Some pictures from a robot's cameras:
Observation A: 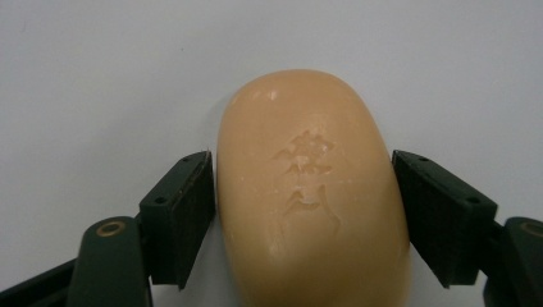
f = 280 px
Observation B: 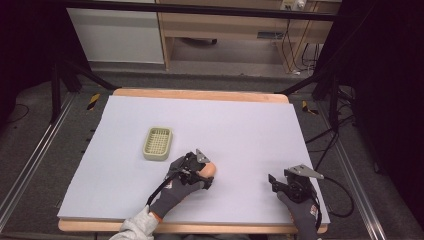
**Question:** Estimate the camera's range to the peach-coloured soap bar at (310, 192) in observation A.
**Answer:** about 2.8 in

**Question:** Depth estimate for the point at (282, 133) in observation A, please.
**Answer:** about 3.1 in

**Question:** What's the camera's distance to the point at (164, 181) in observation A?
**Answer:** about 3.0 in

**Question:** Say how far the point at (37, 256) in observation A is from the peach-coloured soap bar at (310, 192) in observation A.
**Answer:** about 4.0 in

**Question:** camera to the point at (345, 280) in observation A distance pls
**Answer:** about 2.7 in

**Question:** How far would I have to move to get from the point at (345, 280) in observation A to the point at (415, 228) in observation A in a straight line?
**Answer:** about 1.1 in

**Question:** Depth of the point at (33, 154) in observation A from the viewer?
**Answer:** about 4.5 in

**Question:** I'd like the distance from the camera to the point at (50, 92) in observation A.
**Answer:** about 4.9 in

